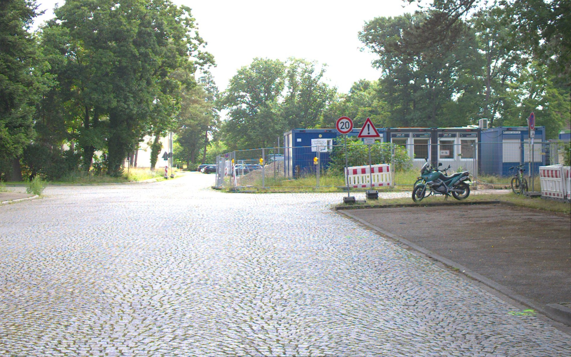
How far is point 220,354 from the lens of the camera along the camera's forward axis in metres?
8.10

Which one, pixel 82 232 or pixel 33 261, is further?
pixel 82 232

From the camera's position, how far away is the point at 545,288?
1286 cm

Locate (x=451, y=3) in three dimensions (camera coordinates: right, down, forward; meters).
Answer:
(5.58, -5.66, 33.93)

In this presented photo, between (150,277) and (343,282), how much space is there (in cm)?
252

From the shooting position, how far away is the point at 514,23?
101 feet

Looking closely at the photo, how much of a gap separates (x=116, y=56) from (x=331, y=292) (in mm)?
68426

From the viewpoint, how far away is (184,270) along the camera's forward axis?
14.3 m

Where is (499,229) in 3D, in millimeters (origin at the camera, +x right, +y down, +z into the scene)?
(4791, 1204, 22651)

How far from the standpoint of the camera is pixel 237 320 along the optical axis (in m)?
9.93

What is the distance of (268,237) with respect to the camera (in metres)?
20.9

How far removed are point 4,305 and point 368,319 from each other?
12.3ft

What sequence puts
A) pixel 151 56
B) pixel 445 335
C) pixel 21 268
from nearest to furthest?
pixel 445 335
pixel 21 268
pixel 151 56

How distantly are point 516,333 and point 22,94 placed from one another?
38.8 meters

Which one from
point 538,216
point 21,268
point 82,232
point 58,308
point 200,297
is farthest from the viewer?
point 538,216

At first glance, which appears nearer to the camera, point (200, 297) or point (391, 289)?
point (200, 297)

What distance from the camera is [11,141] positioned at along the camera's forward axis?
45.7m

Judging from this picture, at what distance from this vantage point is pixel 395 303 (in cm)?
1161

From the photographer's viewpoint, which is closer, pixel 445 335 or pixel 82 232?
pixel 445 335

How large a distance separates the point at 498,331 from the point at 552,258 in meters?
6.85

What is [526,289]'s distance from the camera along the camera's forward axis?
1276cm

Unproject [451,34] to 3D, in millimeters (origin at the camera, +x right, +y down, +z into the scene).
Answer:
(6298, -5230, 38180)

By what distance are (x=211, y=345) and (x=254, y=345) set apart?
1.31 feet
